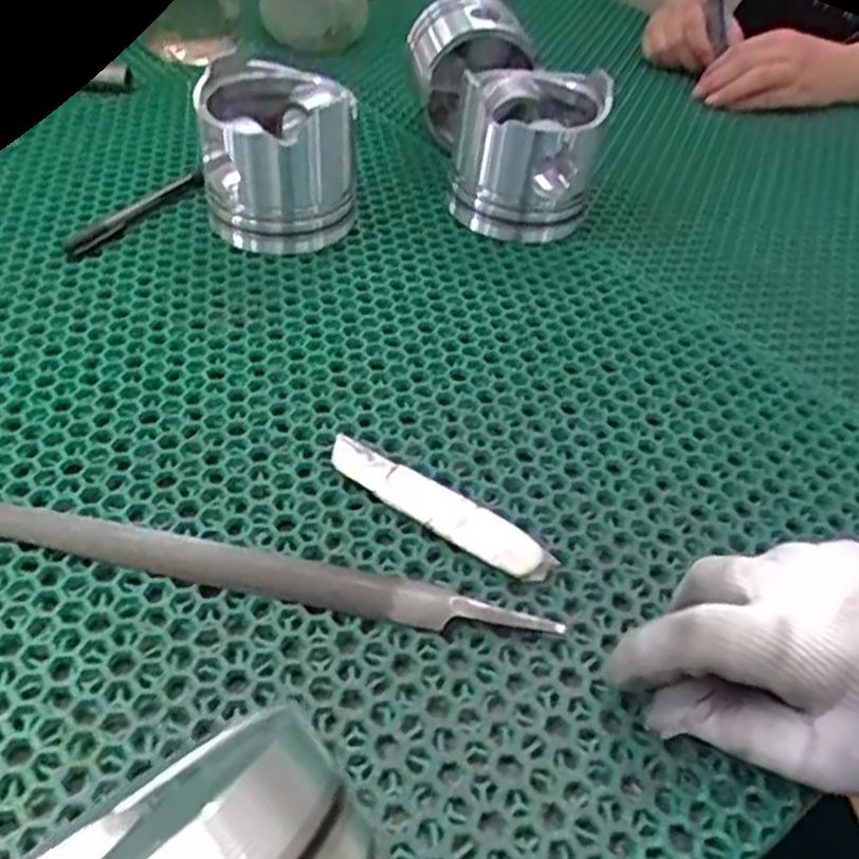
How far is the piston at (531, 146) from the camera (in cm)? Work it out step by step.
Endpoints: (535, 69), (535, 243)
Actual span ≈ 11.3 cm
Span in the image = 243 - 69 = 174 px
Focal length ≈ 830 px
Distance from the camera = focal length * actual span / span in the image = 830 * 11.3 / 174 = 53.9 cm
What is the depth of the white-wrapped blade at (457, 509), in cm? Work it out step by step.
Endpoints: (332, 446), (552, 569)
Actual span ≈ 11.0 cm
Span in the image = sqrt((552 - 332)^2 + (569 - 446)^2) = 252 px
Distance from the camera = focal length * actual span / span in the image = 830 * 11.0 / 252 = 36.2 cm
